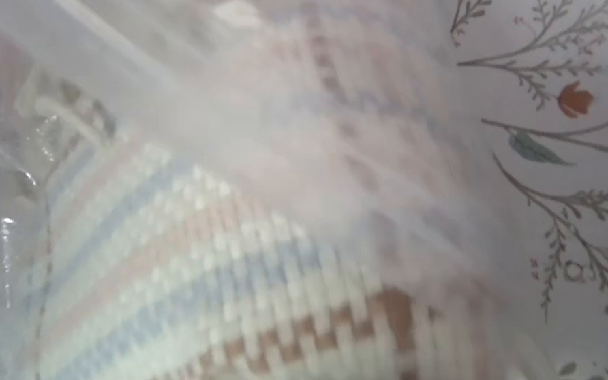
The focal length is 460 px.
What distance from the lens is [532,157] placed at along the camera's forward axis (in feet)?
0.477

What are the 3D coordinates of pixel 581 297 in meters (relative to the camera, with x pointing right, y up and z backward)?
(0.087, -0.031, -0.129)

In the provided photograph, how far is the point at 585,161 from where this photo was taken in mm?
135

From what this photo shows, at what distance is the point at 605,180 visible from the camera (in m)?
0.130

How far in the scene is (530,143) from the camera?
0.481 ft

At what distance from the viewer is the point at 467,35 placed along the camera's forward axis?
16.9cm

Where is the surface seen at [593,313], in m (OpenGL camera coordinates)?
(0.089, -0.036, -0.126)

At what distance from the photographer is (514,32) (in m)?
0.157

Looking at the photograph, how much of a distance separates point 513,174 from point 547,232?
0.022 m

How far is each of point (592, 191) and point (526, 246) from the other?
27mm

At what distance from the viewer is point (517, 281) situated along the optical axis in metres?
0.141

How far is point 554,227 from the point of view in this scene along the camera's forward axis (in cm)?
13.7

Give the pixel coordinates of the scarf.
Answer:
(211,278)
